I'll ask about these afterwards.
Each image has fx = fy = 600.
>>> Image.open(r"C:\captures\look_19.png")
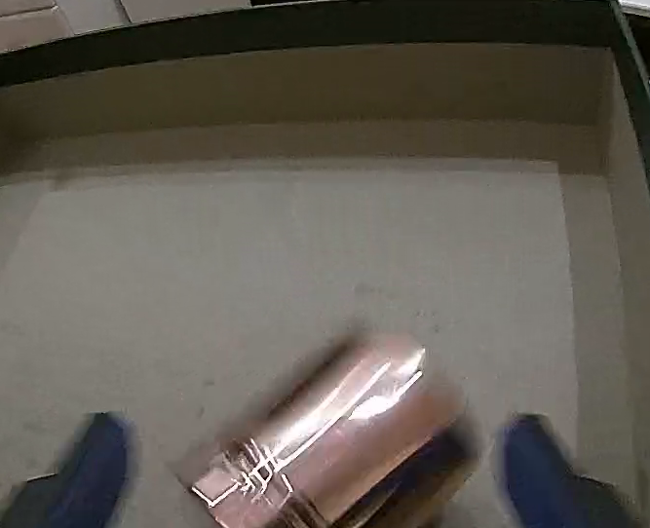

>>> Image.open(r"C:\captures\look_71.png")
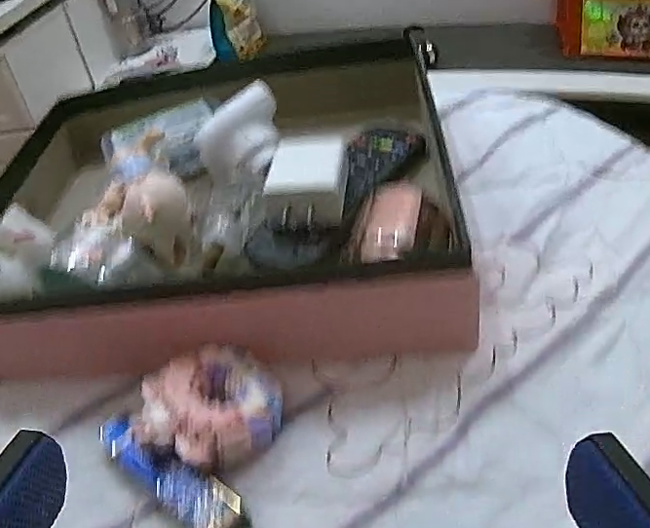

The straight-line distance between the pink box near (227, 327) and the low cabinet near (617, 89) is 1.035 metres.
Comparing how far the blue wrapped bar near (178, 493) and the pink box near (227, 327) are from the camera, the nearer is the blue wrapped bar.
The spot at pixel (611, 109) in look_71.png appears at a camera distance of 1.038 metres.
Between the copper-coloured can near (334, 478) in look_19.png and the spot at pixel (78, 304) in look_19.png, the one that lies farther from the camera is the spot at pixel (78, 304) in look_19.png.
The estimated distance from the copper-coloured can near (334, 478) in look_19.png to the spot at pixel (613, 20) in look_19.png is 0.163 metres.
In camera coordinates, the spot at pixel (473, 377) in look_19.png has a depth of 0.166 metres.
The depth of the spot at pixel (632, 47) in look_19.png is 0.156 metres.
